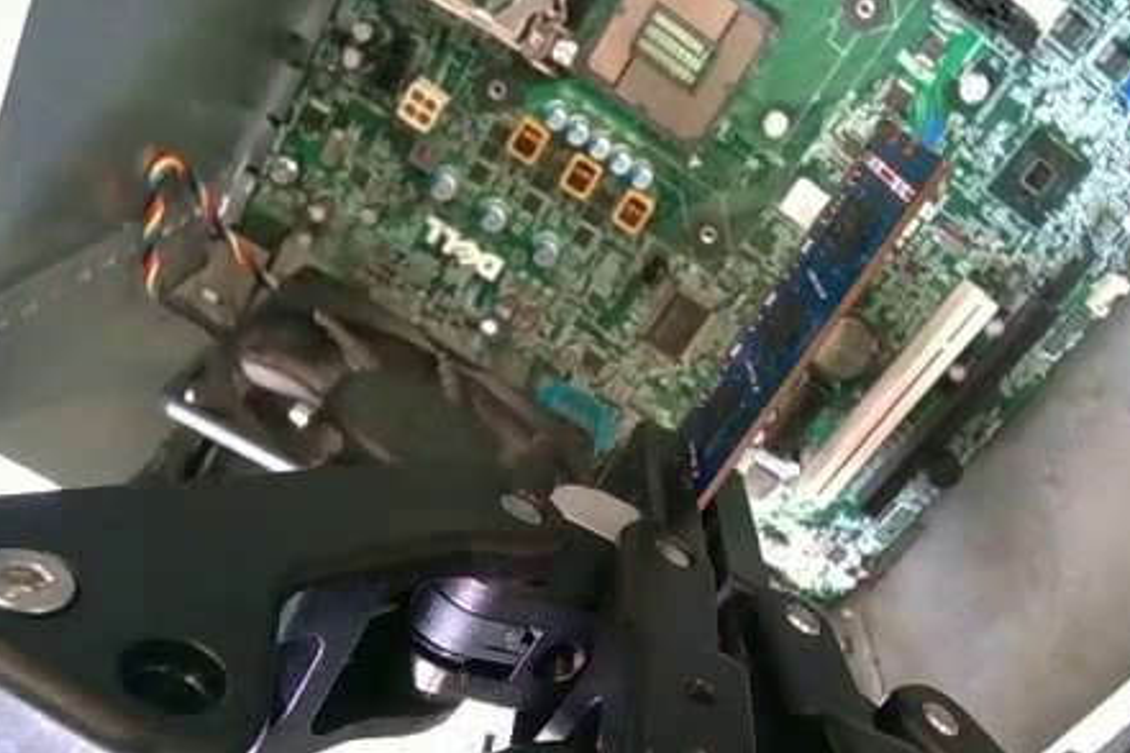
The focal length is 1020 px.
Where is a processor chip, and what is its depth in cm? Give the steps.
Position in the image: (677, 44)
Edges: (617, 4), (740, 84)
Apparent span = √((740 − 617)² + (84 − 4)²) = 147 px
Physical span ≈ 4.1 cm
Distance = focal length × physical span / apparent span = 1020 × 4.1 / 147 = 28.4 cm
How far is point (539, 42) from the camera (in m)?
0.282
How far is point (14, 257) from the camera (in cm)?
19.9
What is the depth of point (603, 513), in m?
0.131
